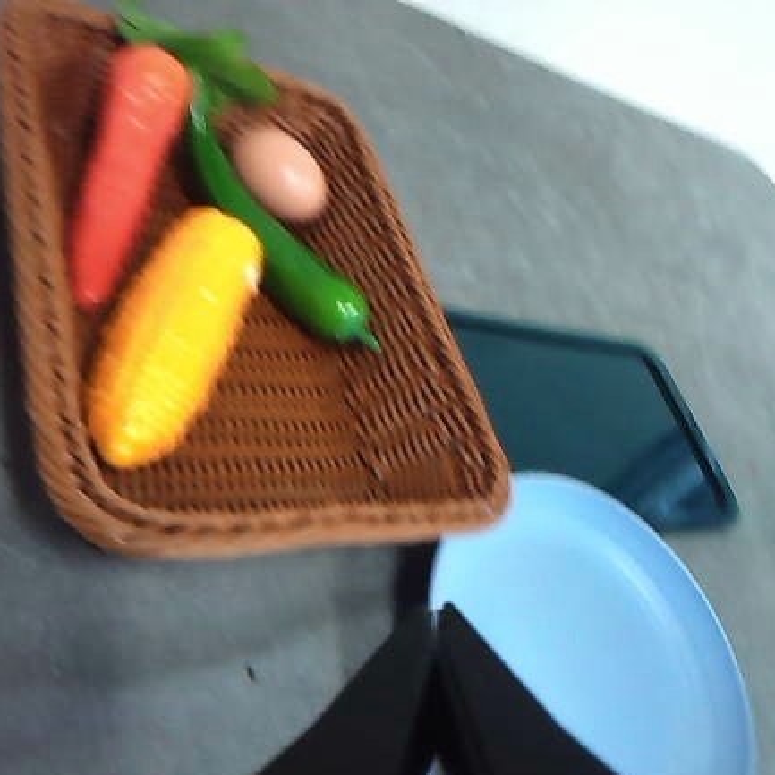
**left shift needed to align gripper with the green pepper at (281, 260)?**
Yep.

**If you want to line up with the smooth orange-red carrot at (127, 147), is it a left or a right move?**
left

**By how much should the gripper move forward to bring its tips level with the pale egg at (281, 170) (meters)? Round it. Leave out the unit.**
0.35

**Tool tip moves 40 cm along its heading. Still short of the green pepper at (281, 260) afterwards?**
Nope.

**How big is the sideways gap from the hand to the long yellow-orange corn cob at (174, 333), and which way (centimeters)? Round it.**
10 to the left

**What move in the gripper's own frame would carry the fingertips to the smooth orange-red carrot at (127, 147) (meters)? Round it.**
0.14 to the left, then 0.06 up, then 0.28 forward

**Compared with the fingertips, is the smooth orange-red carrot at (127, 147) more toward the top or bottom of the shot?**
Top.

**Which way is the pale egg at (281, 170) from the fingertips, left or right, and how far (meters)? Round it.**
0.08 to the left

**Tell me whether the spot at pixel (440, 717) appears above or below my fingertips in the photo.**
Below.

